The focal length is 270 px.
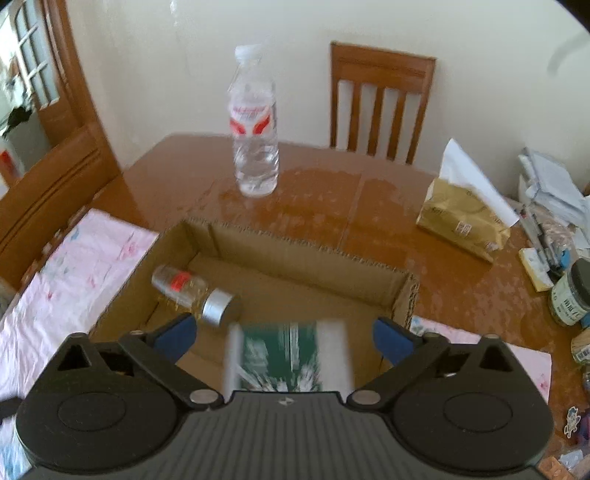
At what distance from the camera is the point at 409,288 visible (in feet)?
0.72

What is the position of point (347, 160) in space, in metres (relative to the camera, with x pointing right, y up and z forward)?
(0.113, 0.167, 0.469)

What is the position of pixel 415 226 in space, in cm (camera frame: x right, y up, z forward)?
(18.6, 3.8, 36.1)

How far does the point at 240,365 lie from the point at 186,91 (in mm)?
1458

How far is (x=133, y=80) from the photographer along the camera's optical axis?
1.21 meters

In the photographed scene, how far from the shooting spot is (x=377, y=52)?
2.445ft

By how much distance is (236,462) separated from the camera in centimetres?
3.7

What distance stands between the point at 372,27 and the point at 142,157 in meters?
0.90

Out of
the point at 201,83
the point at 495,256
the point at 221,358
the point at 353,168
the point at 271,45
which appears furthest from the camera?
the point at 201,83

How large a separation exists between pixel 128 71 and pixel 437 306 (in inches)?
71.76

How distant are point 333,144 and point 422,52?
0.55m

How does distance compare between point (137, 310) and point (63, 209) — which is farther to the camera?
point (63, 209)

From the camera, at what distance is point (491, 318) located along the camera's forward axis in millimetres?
262

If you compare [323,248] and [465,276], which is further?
[465,276]

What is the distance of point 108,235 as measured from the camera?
1.234 feet

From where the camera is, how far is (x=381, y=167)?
17.93 inches

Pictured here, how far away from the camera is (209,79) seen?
110.9cm

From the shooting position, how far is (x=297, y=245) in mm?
258

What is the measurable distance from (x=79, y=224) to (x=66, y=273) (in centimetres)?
11.7

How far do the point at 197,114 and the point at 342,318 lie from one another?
142.4 centimetres

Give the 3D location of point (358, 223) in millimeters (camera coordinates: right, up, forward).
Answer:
(100, 40, 369)

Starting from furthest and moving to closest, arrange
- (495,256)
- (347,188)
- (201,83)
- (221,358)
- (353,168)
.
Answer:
1. (201,83)
2. (353,168)
3. (347,188)
4. (495,256)
5. (221,358)

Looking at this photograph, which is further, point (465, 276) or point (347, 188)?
point (347, 188)
